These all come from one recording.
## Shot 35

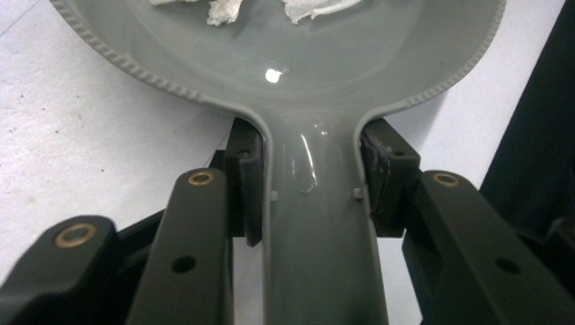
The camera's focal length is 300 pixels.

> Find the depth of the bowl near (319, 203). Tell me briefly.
Estimated at 87 mm.
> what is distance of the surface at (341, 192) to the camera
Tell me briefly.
About 88 mm.
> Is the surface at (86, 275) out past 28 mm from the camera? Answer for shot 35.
yes
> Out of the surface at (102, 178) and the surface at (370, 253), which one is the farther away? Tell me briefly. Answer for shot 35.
The surface at (102, 178), by depth.
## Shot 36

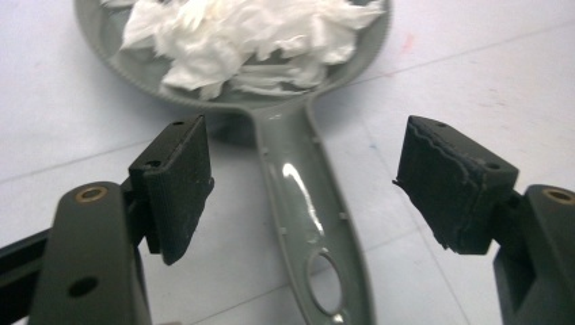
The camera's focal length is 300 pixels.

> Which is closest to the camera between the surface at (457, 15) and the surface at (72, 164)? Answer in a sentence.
The surface at (72, 164) is the nearer one.
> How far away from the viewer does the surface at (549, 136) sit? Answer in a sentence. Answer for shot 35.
I'd say 140 mm.
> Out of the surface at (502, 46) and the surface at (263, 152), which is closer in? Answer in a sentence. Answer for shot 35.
The closer one is the surface at (263, 152).
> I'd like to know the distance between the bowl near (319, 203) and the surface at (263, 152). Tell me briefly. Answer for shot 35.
~22 mm
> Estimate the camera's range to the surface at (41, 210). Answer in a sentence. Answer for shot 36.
I'd estimate 138 mm.
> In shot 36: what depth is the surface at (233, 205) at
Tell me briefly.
147 mm, roughly.
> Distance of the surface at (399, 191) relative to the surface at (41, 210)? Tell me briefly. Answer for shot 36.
Straight line: 177 mm.
